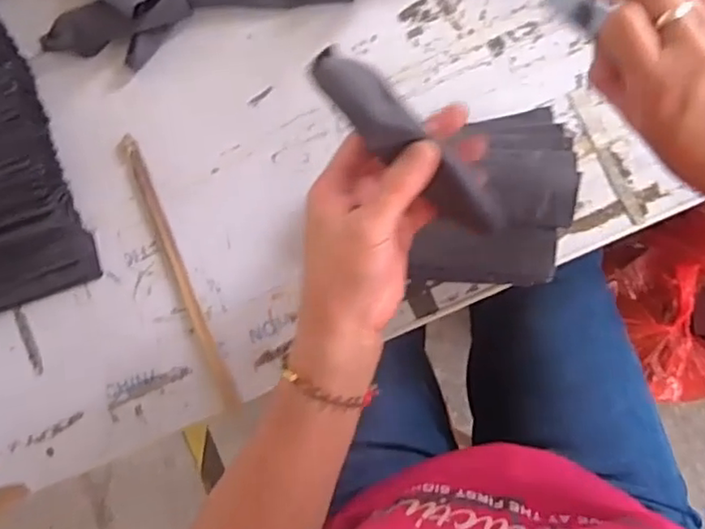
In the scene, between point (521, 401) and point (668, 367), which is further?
point (668, 367)

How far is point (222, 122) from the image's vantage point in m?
0.582

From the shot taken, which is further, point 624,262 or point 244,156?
point 624,262

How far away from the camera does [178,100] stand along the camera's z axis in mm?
586

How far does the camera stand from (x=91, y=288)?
58.2 centimetres

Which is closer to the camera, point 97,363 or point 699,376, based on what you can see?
point 97,363

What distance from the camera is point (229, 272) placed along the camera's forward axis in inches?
22.43

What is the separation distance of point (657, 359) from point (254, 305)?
76.3cm

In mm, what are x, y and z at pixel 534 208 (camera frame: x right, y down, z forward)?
(136, -42, 482)

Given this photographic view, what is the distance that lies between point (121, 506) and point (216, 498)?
43.93 inches

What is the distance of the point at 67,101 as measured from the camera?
1.968 ft

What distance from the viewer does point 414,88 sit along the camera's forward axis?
1.833 feet

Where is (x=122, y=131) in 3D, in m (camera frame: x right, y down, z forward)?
(-0.214, -0.123, 0.587)

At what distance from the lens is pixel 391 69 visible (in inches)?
22.25

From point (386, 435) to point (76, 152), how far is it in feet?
1.320

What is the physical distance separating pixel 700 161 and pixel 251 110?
371mm

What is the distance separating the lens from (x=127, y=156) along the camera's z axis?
0.586 m

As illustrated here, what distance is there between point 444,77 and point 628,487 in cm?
39.0

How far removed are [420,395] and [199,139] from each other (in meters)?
0.330

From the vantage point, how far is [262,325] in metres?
0.566

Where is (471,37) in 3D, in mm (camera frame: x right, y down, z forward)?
(105, -200, 564)

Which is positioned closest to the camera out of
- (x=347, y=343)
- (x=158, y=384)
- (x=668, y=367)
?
(x=347, y=343)

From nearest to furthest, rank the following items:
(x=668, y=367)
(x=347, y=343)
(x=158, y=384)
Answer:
(x=347, y=343) → (x=158, y=384) → (x=668, y=367)
